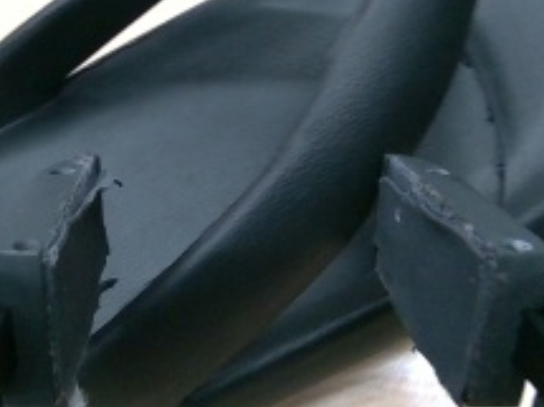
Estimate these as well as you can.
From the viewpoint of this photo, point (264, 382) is 12.0 cm away.
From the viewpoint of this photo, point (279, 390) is 13.0 cm away.
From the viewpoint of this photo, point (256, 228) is 8.7 cm away.
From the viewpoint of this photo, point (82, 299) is 8.2 cm away.
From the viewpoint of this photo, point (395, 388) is 14.1 cm away.
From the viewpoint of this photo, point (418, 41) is 9.5 cm away.
